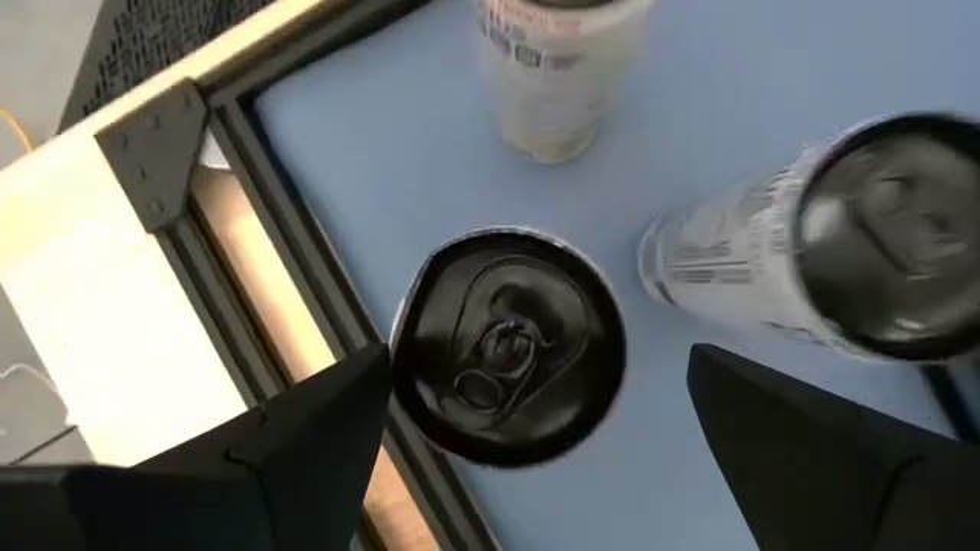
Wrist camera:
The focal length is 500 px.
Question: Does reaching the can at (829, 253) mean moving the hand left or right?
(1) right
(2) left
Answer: 1

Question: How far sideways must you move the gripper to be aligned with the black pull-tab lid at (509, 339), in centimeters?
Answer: left by 0.7 centimetres

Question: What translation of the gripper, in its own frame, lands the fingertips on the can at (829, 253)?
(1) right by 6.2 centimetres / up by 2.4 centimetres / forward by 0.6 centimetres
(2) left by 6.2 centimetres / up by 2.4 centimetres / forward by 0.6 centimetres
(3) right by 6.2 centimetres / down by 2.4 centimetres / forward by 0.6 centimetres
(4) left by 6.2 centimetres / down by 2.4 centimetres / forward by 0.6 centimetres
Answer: 1

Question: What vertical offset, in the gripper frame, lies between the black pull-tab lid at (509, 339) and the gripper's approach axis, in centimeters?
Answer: up by 0.7 centimetres

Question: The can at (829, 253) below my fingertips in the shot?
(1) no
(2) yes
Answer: 1

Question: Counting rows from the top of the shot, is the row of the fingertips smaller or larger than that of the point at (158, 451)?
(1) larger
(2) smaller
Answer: 2

